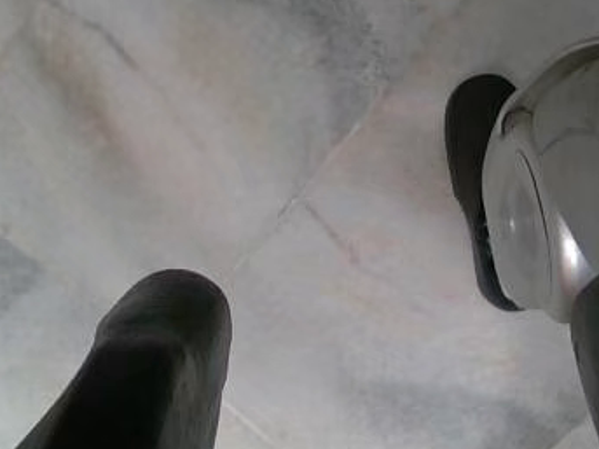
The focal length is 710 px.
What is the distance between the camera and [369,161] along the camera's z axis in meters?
0.583

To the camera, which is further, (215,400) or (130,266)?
(130,266)

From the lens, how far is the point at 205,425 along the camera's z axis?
88mm

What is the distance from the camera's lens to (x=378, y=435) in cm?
61.2

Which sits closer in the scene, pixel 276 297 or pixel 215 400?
pixel 215 400

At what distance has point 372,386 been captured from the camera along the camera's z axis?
1.994 feet

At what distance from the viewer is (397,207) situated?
23.00 inches

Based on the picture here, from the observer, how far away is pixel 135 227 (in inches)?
24.34

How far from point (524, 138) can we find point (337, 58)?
0.298 m

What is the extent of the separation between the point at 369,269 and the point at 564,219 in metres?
0.404

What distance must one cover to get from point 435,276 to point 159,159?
251 millimetres

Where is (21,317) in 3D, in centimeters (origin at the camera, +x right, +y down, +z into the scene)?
(-24.6, 8.3, 64.5)

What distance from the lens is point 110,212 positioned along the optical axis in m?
0.620

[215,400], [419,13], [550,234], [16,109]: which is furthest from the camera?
[16,109]

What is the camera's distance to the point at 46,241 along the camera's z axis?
2.073 feet

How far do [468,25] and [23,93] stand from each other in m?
0.372

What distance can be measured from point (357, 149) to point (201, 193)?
0.136 metres

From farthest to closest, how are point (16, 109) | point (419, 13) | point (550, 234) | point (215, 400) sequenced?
point (16, 109), point (419, 13), point (550, 234), point (215, 400)

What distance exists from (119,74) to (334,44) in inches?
7.06

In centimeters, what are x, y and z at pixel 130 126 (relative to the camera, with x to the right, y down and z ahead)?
(-14.0, -8.1, 60.8)

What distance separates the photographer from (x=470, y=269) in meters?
0.582

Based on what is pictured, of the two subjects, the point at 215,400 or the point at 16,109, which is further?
the point at 16,109

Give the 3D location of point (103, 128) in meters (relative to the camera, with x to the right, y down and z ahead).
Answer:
(-0.162, -0.079, 0.611)
